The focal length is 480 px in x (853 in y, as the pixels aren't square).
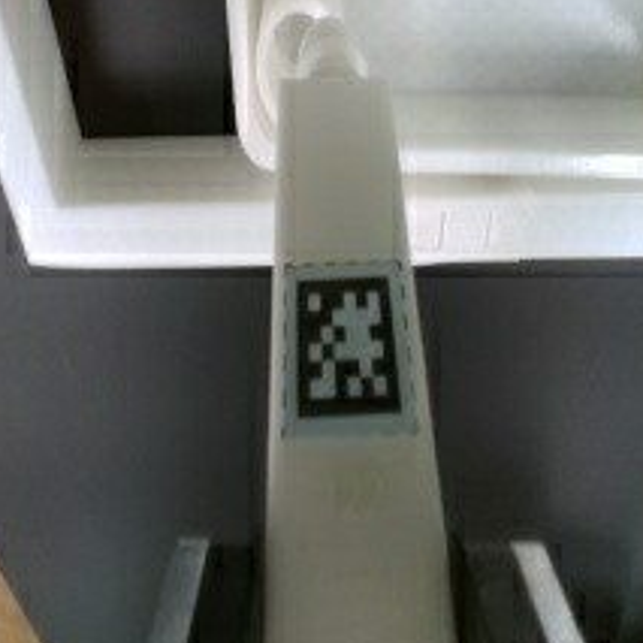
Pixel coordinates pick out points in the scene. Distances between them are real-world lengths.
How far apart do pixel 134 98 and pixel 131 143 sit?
1.3 cm

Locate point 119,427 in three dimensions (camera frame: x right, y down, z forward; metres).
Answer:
(-0.134, 0.039, 0.317)

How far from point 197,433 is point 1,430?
0.132 metres

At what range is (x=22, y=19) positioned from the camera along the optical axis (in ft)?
0.614

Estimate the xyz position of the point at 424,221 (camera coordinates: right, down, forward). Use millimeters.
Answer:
(45, -25, 208)

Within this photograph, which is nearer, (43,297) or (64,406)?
(43,297)

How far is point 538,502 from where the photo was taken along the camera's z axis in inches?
13.44

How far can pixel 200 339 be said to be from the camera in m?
0.283

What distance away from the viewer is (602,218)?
8.09 inches

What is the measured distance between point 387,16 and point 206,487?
0.227m

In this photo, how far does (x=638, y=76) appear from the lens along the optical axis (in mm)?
206

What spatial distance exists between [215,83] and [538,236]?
14.9 cm

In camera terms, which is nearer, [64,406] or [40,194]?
[40,194]

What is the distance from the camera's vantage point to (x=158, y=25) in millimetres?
207

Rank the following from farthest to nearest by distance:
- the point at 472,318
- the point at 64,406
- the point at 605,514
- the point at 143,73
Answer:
the point at 605,514, the point at 64,406, the point at 472,318, the point at 143,73

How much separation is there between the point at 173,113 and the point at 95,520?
0.221 m

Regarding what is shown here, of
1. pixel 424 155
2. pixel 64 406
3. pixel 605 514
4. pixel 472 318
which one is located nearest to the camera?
pixel 424 155

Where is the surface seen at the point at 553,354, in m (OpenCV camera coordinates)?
(0.137, 0.011, 0.282)

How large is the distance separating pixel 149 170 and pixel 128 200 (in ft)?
0.045

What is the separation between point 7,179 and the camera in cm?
20.3

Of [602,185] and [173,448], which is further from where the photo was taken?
[173,448]

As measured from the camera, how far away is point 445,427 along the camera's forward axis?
311mm

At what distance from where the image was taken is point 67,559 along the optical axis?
387mm
